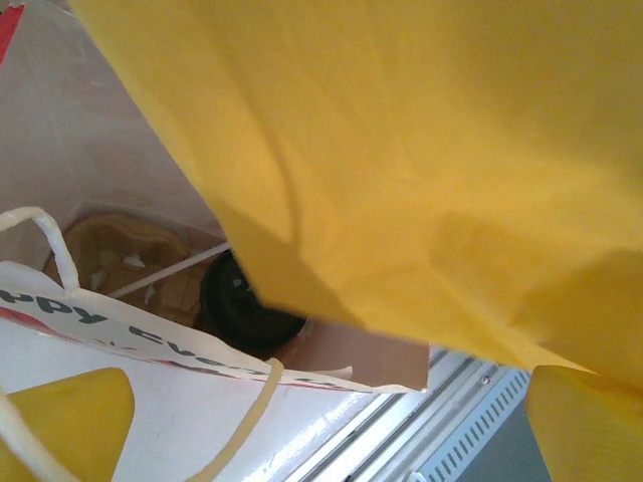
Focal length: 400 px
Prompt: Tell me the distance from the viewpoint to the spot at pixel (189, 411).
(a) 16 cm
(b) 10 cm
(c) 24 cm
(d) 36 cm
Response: d

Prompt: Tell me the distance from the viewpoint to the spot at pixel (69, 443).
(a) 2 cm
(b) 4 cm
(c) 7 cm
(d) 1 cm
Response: c

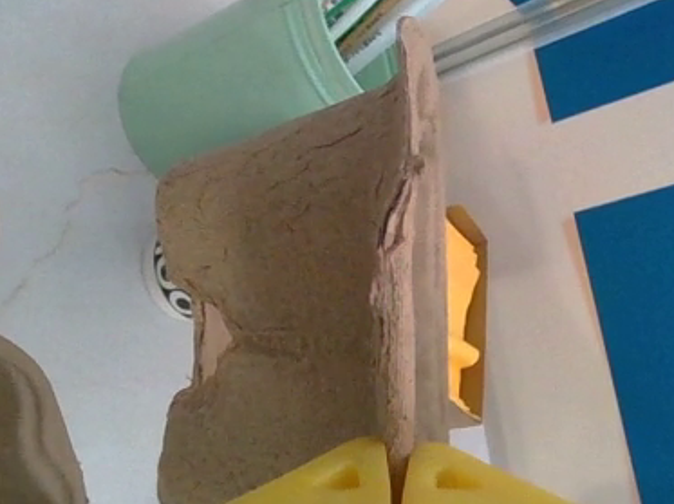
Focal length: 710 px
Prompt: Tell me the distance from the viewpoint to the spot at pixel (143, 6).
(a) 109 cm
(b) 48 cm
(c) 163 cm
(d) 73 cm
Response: b

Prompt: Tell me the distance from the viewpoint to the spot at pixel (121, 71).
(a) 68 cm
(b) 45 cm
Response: b

